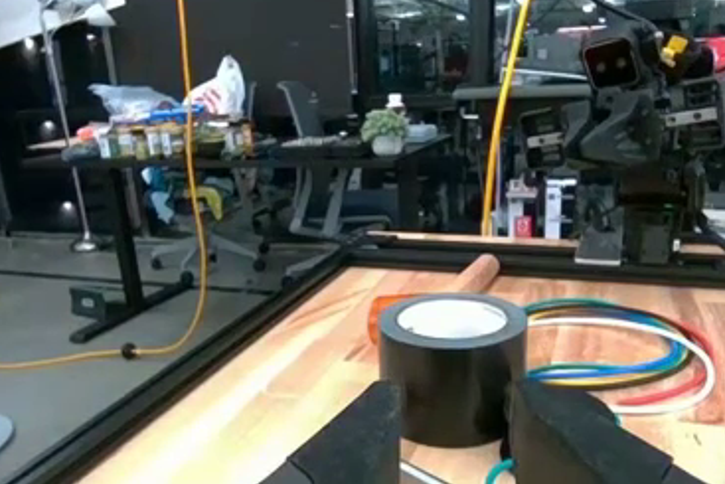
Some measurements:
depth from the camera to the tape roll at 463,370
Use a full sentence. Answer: The distance between the lens and the tape roll at 463,370 is 405 millimetres.
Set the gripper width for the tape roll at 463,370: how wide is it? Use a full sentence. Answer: The real width of the tape roll at 463,370 is roughly 97 millimetres.
